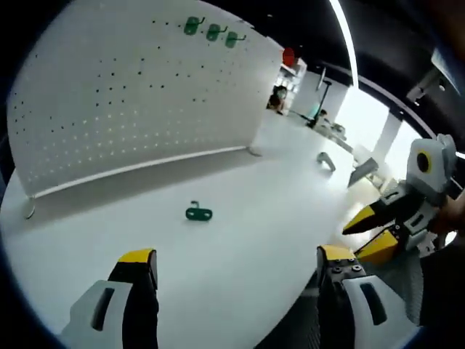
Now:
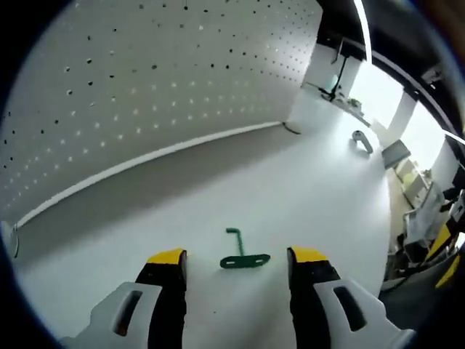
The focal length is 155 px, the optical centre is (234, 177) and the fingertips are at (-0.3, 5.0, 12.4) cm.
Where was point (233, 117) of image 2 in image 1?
[202, 141]
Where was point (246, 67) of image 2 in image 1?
[214, 102]
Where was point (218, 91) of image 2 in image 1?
[189, 121]
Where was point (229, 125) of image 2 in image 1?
[198, 148]
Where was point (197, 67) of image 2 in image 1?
[174, 102]
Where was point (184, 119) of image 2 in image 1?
[162, 141]
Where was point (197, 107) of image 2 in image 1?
[173, 133]
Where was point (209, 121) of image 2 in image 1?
[183, 142]
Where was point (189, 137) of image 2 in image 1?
[165, 155]
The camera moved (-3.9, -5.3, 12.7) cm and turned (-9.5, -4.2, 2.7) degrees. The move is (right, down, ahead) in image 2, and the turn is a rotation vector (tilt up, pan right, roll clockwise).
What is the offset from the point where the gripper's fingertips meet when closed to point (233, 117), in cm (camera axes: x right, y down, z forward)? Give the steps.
Same point in image 1: (202, 141)
Lens distortion: too large to triangulate
Depth by eye ≈ 26.3 cm
Right of the camera ≈ -0.2 cm
Down from the camera ≈ -10.8 cm
Offset = (right, down, depth) - fingertips = (-0.2, -10.8, 26.3) - (-0.3, 5.0, 12.4) = (0.1, -15.8, 13.9) cm
Between the fingers? no
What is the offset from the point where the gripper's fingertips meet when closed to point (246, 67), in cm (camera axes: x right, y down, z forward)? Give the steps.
Same point in image 1: (214, 102)
Lens distortion: too large to triangulate
Depth by eye ≈ 19.9 cm
Right of the camera ≈ 1.9 cm
Down from the camera ≈ -17.5 cm
Offset = (right, down, depth) - fingertips = (1.9, -17.5, 19.9) - (-0.3, 5.0, 12.4) = (2.2, -22.5, 7.5) cm
Between the fingers? no
